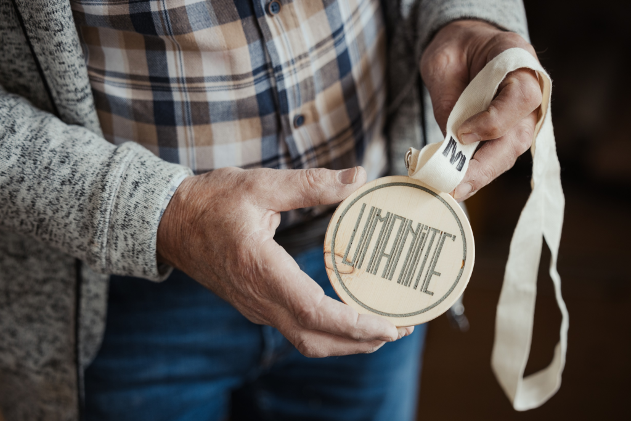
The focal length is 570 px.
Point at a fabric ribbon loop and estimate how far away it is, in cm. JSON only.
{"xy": [527, 230], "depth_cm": 36.5}
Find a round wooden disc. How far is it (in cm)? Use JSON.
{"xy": [398, 250], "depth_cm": 33.8}
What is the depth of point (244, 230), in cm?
31.7
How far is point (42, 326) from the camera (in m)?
0.437
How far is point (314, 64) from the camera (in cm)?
39.6
